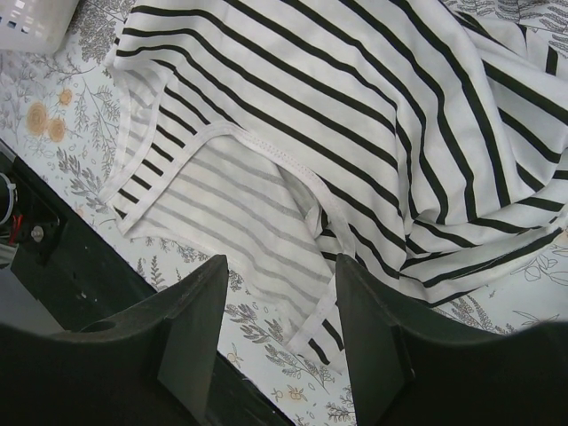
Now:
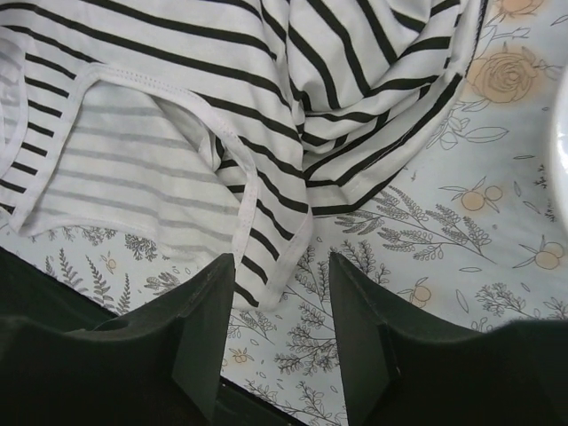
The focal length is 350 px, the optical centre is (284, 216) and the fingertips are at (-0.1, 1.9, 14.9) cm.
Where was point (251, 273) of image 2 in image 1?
[329, 335]
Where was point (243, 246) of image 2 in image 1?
[327, 311]
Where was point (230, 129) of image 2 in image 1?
[343, 215]
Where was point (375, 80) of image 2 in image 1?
[484, 214]
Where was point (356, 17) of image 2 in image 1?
[483, 163]
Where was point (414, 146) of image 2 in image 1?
[501, 272]
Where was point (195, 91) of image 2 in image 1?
[319, 175]
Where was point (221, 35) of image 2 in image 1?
[358, 140]
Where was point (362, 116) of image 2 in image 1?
[464, 242]
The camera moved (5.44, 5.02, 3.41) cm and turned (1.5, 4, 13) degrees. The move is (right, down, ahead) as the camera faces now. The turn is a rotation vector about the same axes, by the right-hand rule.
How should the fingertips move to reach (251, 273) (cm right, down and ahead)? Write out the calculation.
In image 1: (329, 335)
Lens distortion: small
Without the rotation = (329, 335) rotated by (-1.5, -4, -13) degrees = (331, 334)
Parallax in x = 331 − 251 = 80 px
Pixels from centre = 331 − 284 = 47 px
Depth = (focal length × move right − pixels from centre × move ahead) / parallax = (350 × 5.44 − 47 × 3.41) / 80 = (1904 − 160.27) / 80 = 1743.73 / 80 = 21.8 cm
Right of the camera = (x − centre x) × depth / focal length = (251 − 284) × 21.8 / 350 = -2.1 cm
Down from the camera = (y − centre y) × depth / focal length = (273 − 216) × 21.8 / 350 = 3.6 cm
Offset = (right, down, depth) − fingertips = (-2.1, 3.6, 21.8) − (-0.1, 1.9, 14.9) = (-2.0, 1.7, 6.9) cm
Between the fingers? no
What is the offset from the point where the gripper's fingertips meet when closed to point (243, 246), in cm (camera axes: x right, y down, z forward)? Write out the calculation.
In image 1: (327, 311)
Lens distortion: small
Without the rotation = (327, 311) rotated by (-1.5, -4, -13) degrees = (324, 311)
Parallax in x = 324 − 243 = 81 px
Pixels from centre = 324 − 284 = 40 px
Depth = (focal length × move right − pixels from centre × move ahead) / parallax = (350 × 5.44 − 40 × 3.41) / 81 = (1904 − 136.4) / 81 = 1767.6 / 81 = 21.8 cm
Right of the camera = (x − centre x) × depth / focal length = (243 − 284) × 21.8 / 350 = -2.6 cm
Down from the camera = (y − centre y) × depth / focal length = (246 − 216) × 21.8 / 350 = 1.9 cm
Offset = (right, down, depth) − fingertips = (-2.6, 1.9, 21.8) − (-0.1, 1.9, 14.9) = (-2.5, 0.0, 6.9) cm
Between the fingers? no
